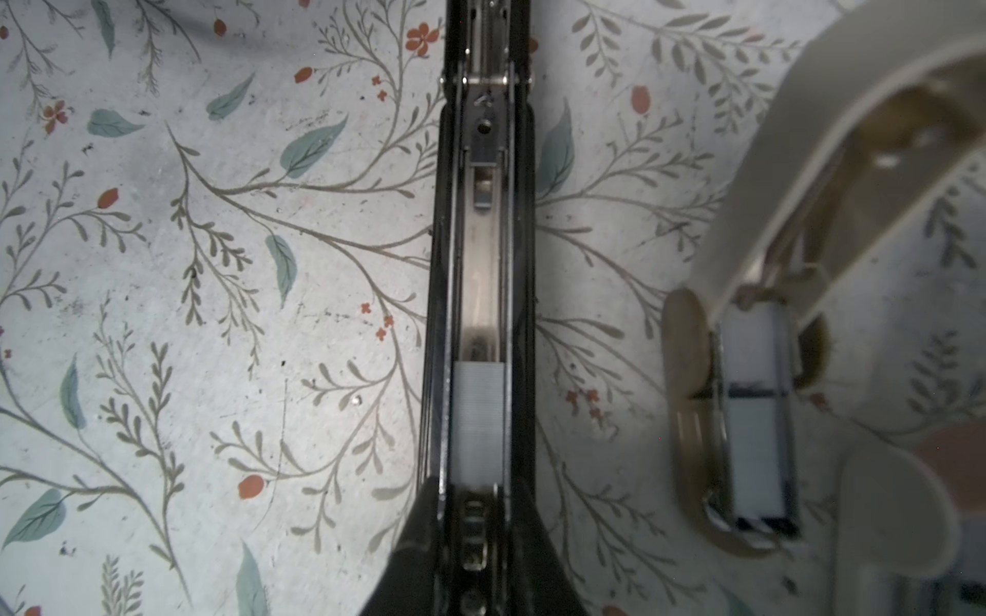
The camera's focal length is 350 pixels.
Relative to the gripper, is the table cover at (159, 320) on the left?
(A) No
(B) Yes
B
What move in the gripper's own frame would carry the fingertips to the cream stapler at (768, 203)?
(A) 5.1 centimeters to the right; 7.5 centimeters up; 0.3 centimeters back
(B) 5.1 centimeters to the right; 7.5 centimeters down; 0.3 centimeters back
(C) 5.1 centimeters to the left; 7.5 centimeters up; 0.3 centimeters back
(D) 5.1 centimeters to the left; 7.5 centimeters down; 0.3 centimeters back
A
Robot, how far up or down in your own frame do you need to shift to line up with the table cover at (159, 320)?
1.8 centimeters up.
Distance from the jaw tips to the table cover at (159, 320) along the approach axis?
(A) 1.3 centimeters
(B) 6.0 centimeters
(C) 2.8 centimeters
B
